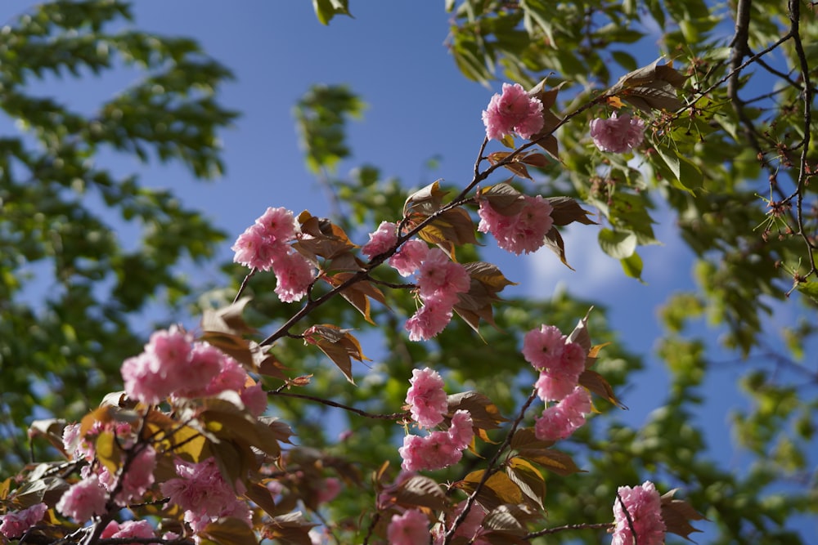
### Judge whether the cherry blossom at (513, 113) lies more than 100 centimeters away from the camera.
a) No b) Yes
a

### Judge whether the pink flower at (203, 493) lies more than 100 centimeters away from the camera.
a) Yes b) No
b

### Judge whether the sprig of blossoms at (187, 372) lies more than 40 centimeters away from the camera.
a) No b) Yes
b

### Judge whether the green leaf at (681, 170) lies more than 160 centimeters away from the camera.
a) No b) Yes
a

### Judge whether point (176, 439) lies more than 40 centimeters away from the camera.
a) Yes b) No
a

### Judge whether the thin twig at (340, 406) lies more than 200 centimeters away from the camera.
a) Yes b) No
b

